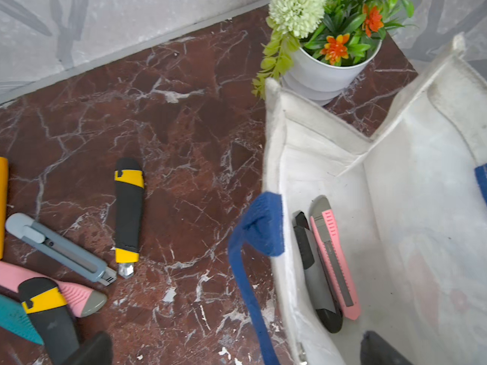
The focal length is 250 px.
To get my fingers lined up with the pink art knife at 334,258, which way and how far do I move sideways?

Around 0.137 metres right.

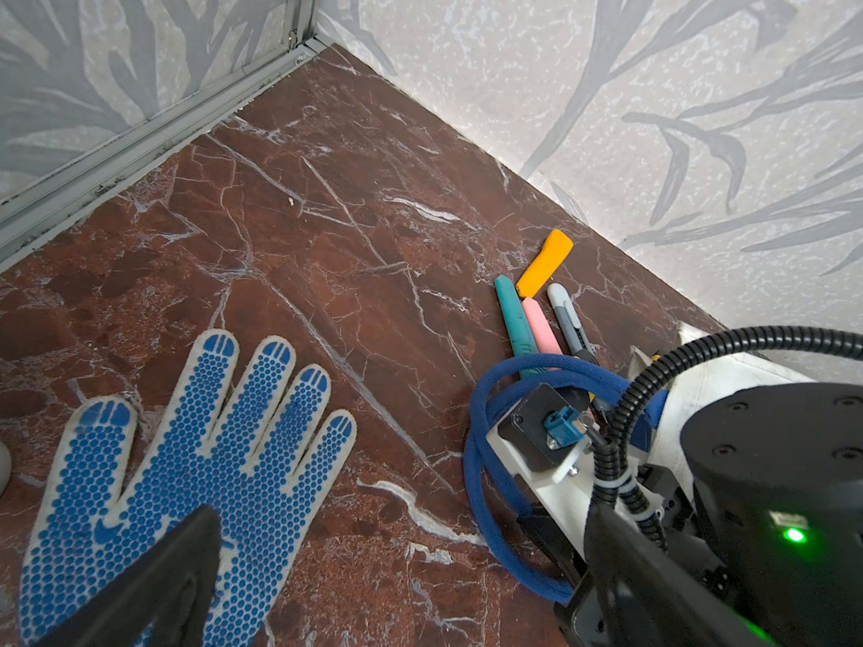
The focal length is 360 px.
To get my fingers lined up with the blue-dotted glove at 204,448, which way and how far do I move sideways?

Around 0.123 metres left.

